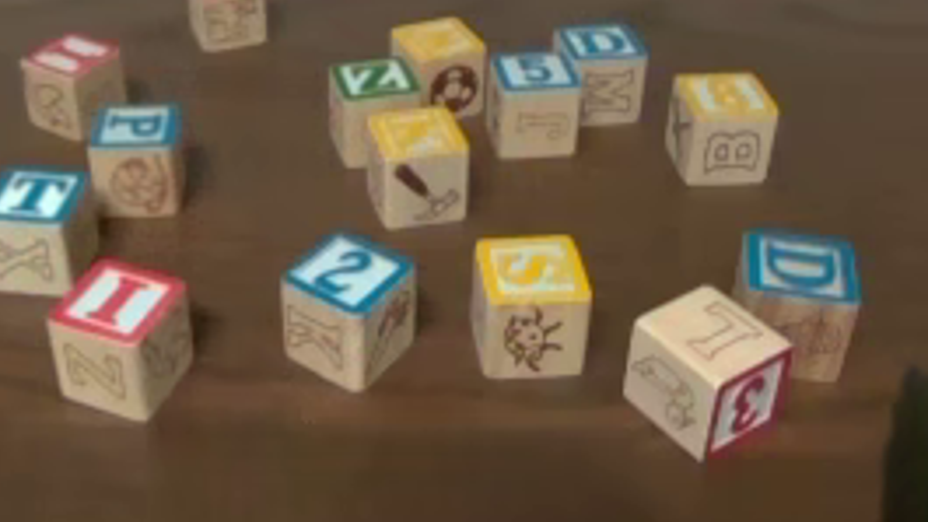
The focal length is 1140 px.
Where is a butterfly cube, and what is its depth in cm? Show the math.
Position in the image: (351, 282)
Opposite edges: (348, 236), (348, 387)
Size in the image = 387 - 236 = 151 px
True size ≈ 4.4 cm
Depth = focal length · true size / size in the image = 1140 · 4.4 / 151 = 33.2 cm
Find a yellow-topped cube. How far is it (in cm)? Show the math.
Position in the image: (530, 292)
Opposite edges: (532, 239), (532, 376)
Size in the image = 376 - 239 = 137 px
True size ≈ 4.0 cm
Depth = focal length · true size / size in the image = 1140 · 4.0 / 137 = 33.3 cm
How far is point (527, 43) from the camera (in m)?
0.514
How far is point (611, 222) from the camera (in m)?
0.398
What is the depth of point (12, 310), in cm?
37.1
